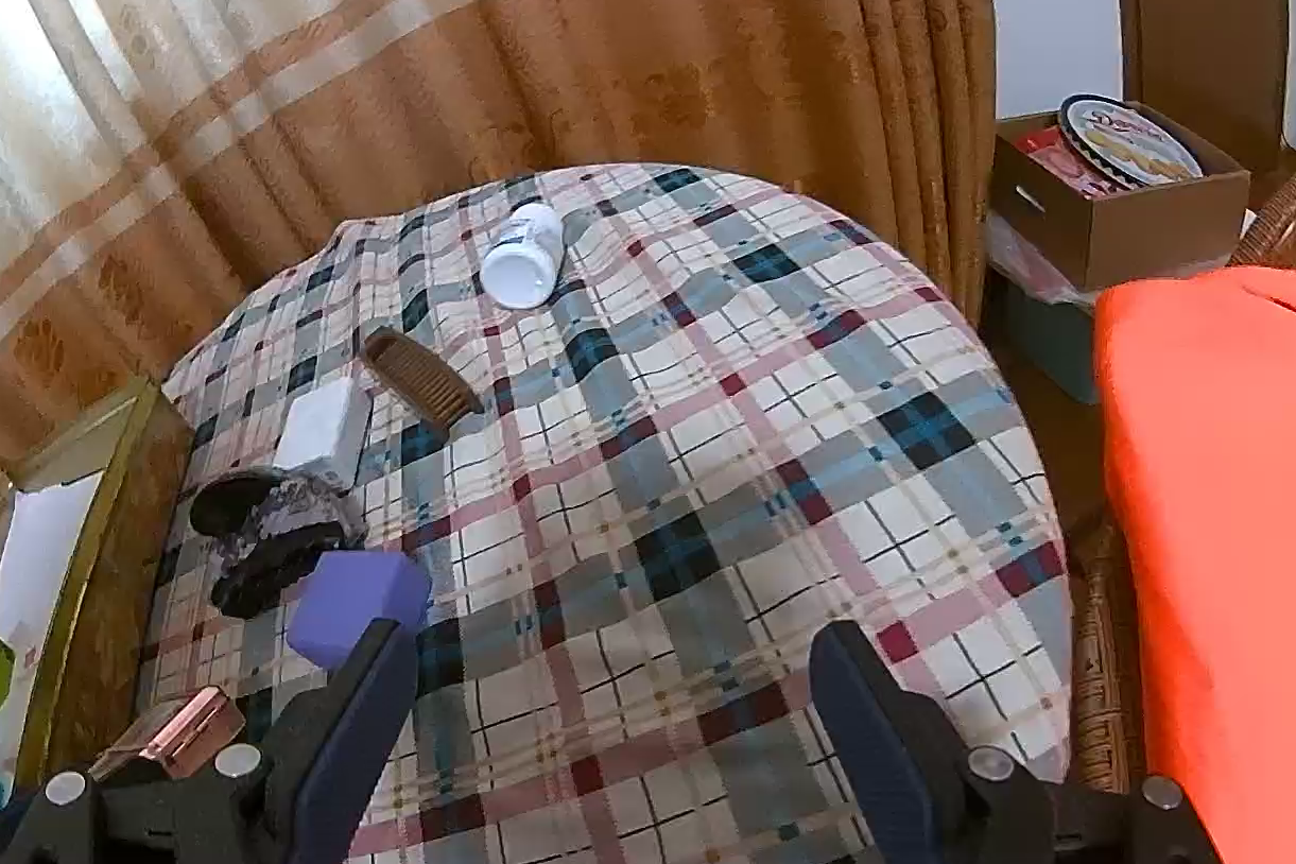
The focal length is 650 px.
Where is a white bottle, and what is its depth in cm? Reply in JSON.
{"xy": [517, 272], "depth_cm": 29.0}
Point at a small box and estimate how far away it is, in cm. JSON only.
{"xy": [1147, 229], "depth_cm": 58.1}
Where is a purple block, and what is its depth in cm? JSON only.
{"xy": [358, 588], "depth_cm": 19.5}
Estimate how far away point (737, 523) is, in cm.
17.9
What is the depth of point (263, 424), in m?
0.33
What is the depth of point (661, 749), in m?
0.14
